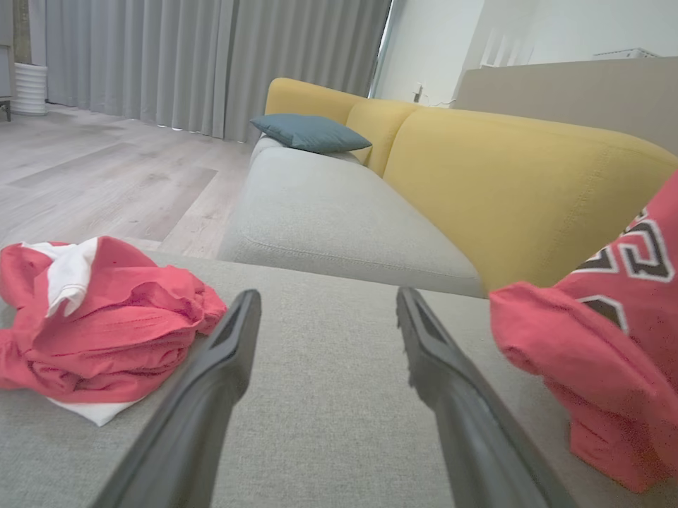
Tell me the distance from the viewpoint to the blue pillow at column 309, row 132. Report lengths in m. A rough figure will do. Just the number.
1.7
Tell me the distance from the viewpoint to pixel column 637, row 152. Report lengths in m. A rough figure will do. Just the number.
0.6
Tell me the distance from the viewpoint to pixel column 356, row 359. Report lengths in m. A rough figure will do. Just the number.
0.3
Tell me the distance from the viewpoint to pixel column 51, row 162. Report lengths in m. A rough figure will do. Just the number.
1.7
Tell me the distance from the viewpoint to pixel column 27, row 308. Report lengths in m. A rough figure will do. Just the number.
0.2
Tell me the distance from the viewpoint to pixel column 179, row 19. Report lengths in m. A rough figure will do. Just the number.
3.1
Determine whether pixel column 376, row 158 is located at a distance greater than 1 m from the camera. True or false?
true
